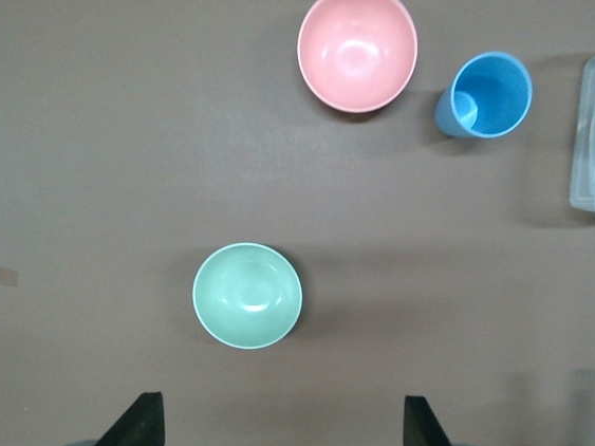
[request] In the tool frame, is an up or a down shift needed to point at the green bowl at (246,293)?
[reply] down
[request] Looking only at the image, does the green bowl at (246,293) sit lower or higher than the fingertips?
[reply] higher
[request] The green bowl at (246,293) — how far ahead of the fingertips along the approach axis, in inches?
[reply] roughly 15.0 inches
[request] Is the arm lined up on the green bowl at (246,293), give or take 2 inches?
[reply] no
